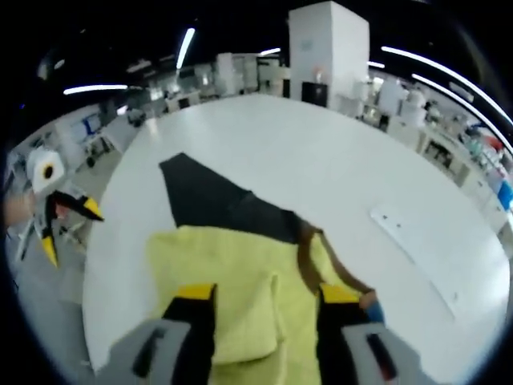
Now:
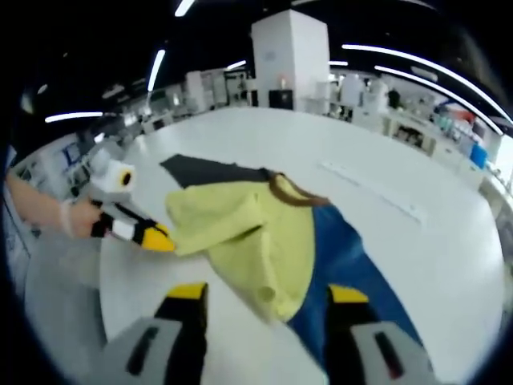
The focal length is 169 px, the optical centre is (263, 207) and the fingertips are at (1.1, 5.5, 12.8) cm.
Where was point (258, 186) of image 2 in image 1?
[280, 254]
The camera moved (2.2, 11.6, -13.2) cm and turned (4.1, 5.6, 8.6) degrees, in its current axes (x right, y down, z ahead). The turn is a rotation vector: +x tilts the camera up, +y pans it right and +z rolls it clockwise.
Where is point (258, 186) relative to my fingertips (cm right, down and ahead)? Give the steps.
Same point in image 1: (280, 254)
Lens distortion: small
Without the rotation = (280, 254) rotated by (-4.1, -5.6, -8.6) degrees = (272, 265)
Disparity in y = 265 − 186 = 79 px
Pixels from centre = 265 − 207 = 58 px
Depth = (focal length × move down − pixels from centre × move ahead) / disparity = (169 × 11.6 − 58 × (-13.2)) / 79 = (1960.4 − (-765.6)) / 79 = 2726 / 79 = 34.5 cm
Right of the camera = (x − centre x) × depth / focal length = (258 − 263) × 34.5 / 169 = -1.0 cm
Down from the camera = (y − centre y) × depth / focal length = (186 − 207) × 34.5 / 169 = -4.3 cm
Offset = (right, down, depth) − fingertips = (-1.0, -4.3, 34.5) − (1.1, 5.5, 12.8) = (-2.1, -9.8, 21.7) cm
Between the fingers? no
